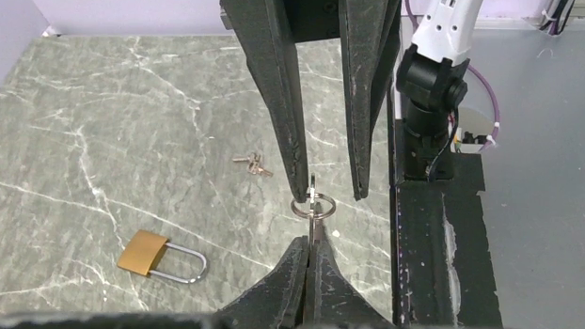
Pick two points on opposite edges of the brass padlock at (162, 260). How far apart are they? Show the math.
Real size ≈ 4.5 cm
Edges: (157, 275), (169, 242)
Size in the image = √((169 − 157)² + (275 − 242)²) = 35 px
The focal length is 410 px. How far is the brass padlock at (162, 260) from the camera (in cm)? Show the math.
Depth = focal length × real size / size in the image = 410 × 4.5 / 35 = 52.7 cm
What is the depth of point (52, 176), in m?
0.621
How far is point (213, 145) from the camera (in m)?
0.640
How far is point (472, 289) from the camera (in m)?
0.494
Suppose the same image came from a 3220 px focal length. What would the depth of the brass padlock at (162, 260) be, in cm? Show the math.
Depth = focal length × real size / size in the image = 3220 × 4.5 / 35 = 414.0 cm
